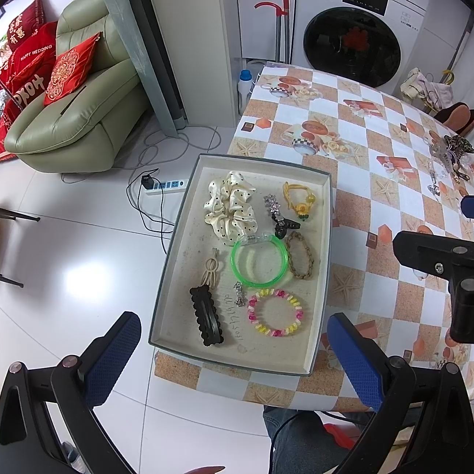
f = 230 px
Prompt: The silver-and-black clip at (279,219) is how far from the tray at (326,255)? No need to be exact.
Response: About 81 millimetres, straight-line.

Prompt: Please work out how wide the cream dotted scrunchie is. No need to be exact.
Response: That'd be about 66 millimetres.

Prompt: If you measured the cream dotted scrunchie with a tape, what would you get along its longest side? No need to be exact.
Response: About 103 millimetres, I think.

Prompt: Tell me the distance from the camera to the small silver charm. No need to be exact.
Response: The depth is 296 millimetres.

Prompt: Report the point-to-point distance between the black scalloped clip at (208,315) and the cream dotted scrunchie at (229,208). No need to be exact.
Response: Straight line: 147 millimetres.

